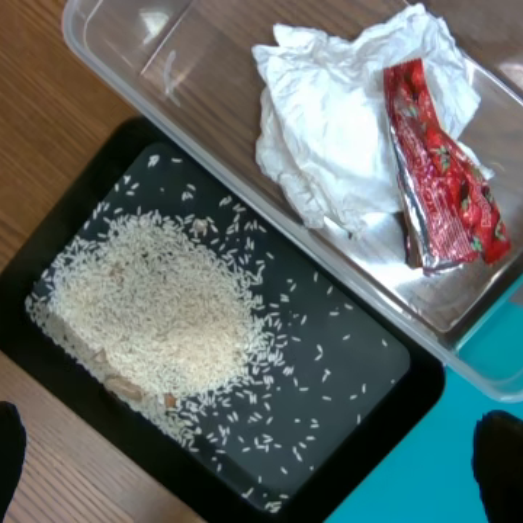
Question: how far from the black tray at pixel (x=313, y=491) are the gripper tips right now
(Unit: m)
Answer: 0.290 m

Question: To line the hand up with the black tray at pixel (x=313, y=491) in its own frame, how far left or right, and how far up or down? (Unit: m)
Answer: 0.045 m to the right; 0.232 m down

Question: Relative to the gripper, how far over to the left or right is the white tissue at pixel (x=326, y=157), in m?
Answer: 0.048 m to the right

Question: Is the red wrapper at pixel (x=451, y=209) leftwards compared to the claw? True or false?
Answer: False

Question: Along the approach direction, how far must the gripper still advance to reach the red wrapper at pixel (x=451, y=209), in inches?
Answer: 8.0 in

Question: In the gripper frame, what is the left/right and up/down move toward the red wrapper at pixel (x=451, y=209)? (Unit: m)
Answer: 0.122 m to the right; 0.026 m down

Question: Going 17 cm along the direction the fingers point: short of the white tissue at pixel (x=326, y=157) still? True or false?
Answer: True

